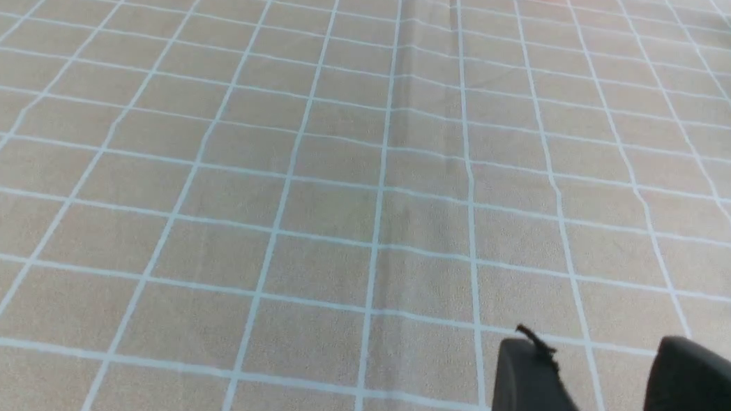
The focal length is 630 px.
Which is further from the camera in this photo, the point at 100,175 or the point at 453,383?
the point at 100,175

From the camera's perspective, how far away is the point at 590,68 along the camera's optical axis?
47.0cm

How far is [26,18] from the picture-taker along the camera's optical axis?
1.332 ft

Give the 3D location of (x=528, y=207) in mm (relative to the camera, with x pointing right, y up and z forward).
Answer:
(87, -1, 339)

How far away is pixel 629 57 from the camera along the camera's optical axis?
19.35 inches

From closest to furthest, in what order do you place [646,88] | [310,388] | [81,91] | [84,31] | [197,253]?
[310,388] → [197,253] → [81,91] → [84,31] → [646,88]

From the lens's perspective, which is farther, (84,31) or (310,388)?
(84,31)

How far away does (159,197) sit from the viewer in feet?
0.992

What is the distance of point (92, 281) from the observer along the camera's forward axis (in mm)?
260

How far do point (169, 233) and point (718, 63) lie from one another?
0.447m

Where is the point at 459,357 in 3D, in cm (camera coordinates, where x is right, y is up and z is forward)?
(3.9, -6.3, 26.0)

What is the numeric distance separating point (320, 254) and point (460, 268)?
2.63 inches

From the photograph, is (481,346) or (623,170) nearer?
(481,346)

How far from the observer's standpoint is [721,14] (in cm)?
58.7

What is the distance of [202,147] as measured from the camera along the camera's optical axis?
335 mm

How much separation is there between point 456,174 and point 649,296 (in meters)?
0.115

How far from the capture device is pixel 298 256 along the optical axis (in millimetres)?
287

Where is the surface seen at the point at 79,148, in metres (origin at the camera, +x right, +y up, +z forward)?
(-0.145, 0.029, 0.321)

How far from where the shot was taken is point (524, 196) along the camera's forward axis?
0.346m

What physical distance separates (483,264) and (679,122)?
0.217 metres

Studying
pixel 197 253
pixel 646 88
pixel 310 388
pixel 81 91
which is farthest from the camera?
pixel 646 88

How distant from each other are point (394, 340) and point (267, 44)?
9.70 inches
